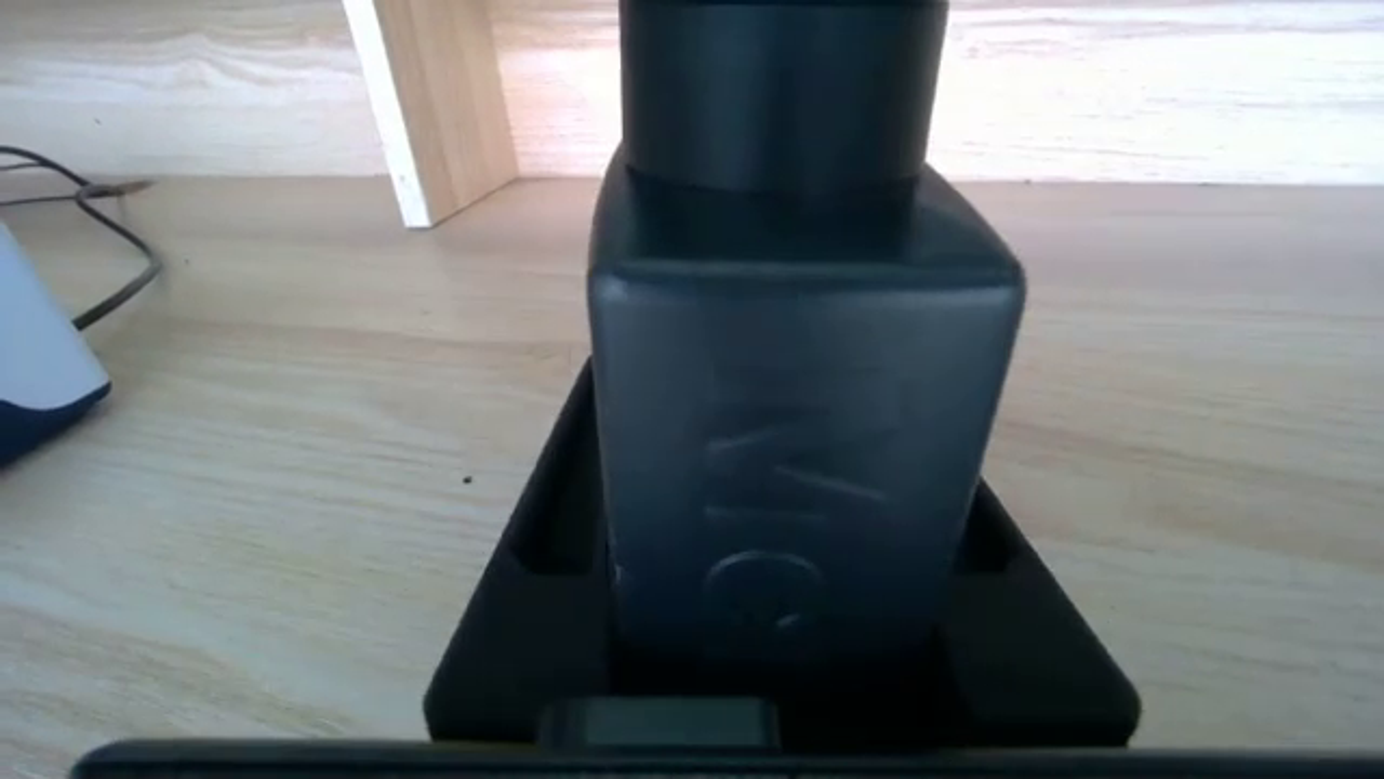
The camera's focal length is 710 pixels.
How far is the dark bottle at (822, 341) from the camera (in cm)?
5.7
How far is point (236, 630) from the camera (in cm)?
15.9
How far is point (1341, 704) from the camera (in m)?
0.13
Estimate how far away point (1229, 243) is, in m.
0.29
